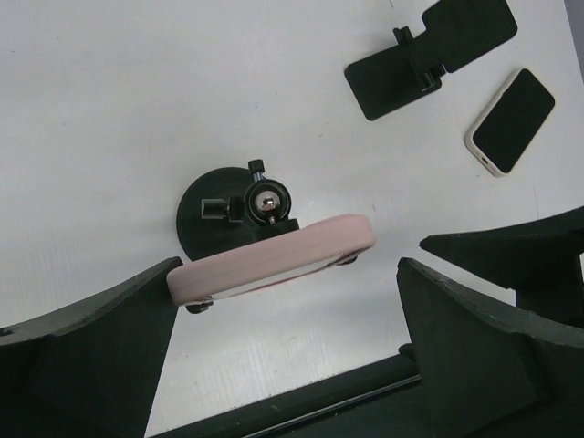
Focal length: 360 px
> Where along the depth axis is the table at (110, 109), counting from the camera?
Somewhere near 0.345 metres.
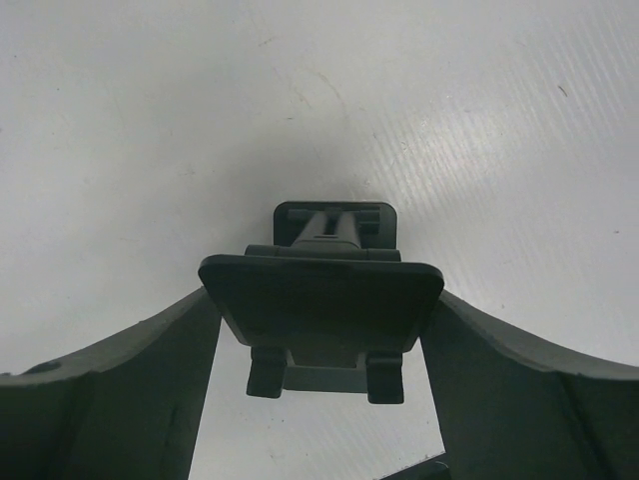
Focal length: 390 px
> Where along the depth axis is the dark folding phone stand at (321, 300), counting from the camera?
Somewhere near 0.116 metres.
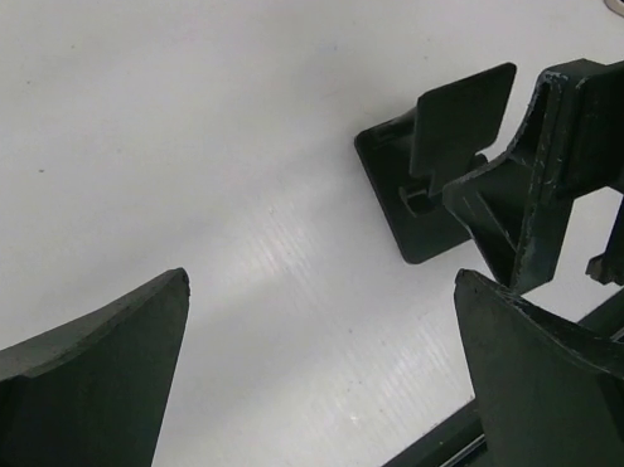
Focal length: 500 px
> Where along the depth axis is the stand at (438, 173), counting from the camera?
Somewhere near 0.325 metres.
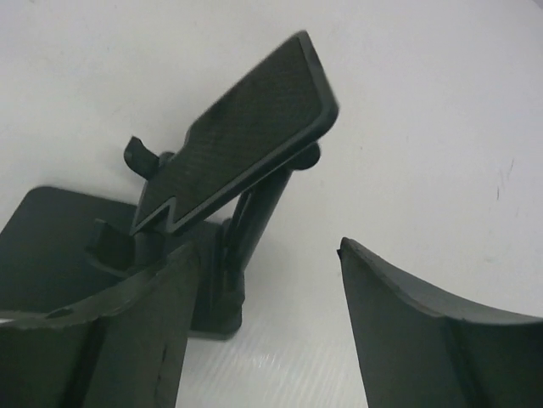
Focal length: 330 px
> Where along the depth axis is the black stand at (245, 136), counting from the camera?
Somewhere near 0.105 metres.
